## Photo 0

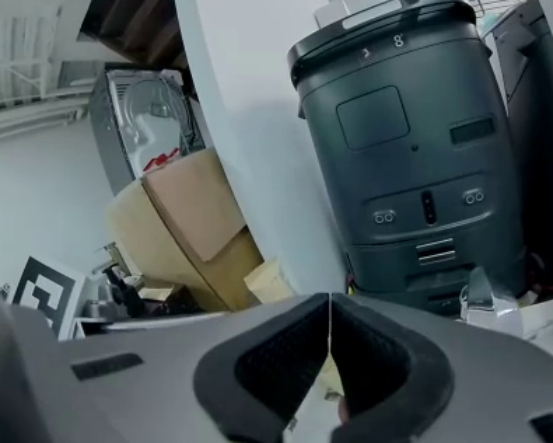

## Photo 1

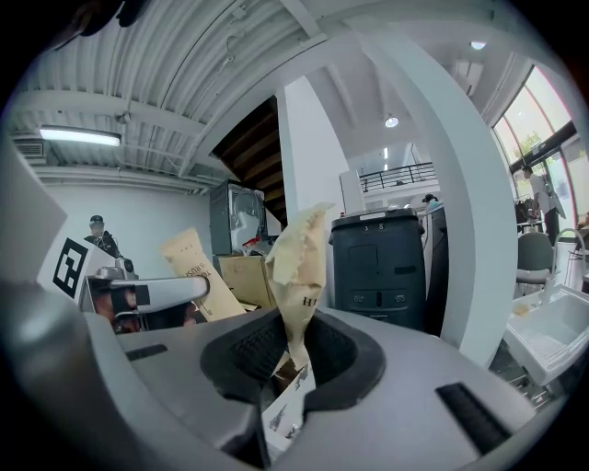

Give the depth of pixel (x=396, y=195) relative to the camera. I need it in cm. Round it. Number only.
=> 451
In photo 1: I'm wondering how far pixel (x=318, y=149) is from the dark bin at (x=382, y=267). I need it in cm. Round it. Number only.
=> 133
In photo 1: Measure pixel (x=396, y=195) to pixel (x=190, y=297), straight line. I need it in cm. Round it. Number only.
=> 608
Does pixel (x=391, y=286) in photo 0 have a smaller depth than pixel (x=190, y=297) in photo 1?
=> nope
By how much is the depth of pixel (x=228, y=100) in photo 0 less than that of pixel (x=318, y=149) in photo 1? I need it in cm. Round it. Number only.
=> 83
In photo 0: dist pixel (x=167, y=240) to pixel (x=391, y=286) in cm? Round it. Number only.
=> 64
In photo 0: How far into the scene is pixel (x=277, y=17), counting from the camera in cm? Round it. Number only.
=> 77
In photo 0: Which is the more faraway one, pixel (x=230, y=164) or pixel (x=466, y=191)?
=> pixel (x=230, y=164)
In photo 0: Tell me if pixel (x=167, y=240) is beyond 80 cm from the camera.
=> nope
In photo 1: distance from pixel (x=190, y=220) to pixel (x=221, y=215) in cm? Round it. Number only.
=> 186
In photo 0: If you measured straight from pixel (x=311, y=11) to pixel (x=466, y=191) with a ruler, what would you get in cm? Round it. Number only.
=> 184
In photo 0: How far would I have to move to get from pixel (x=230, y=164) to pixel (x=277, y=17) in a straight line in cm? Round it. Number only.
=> 85
